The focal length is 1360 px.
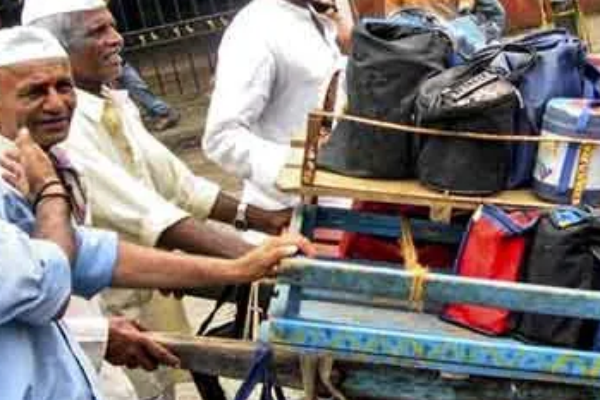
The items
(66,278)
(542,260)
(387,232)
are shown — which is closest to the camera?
(66,278)

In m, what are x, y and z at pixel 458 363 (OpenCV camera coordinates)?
(0.36, 0.37, 3.11)

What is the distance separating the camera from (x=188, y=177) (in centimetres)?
411

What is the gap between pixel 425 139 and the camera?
11.0 ft

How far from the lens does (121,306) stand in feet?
12.5

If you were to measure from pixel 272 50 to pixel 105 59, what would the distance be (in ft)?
1.94

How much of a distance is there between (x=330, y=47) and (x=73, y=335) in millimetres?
1650

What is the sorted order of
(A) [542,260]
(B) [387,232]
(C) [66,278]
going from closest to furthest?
1. (C) [66,278]
2. (A) [542,260]
3. (B) [387,232]

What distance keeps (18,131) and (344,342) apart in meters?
0.95

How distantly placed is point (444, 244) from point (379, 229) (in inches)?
7.9

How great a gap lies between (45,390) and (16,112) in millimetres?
897

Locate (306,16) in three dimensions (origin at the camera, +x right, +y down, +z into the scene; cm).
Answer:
(2, -58, 432)

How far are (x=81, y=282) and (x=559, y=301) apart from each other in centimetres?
106

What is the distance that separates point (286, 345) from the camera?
3.17 m

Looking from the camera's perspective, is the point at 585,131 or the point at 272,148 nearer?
the point at 585,131

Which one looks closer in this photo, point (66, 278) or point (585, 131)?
point (66, 278)

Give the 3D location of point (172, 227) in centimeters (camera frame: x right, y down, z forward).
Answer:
(-33, 7, 359)

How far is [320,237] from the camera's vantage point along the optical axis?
3.82 metres

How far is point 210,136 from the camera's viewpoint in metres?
4.16

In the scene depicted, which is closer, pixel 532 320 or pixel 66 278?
pixel 66 278

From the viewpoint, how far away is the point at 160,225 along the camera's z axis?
3573 mm

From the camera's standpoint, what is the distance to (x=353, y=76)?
3501 millimetres

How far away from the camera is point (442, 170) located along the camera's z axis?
331cm
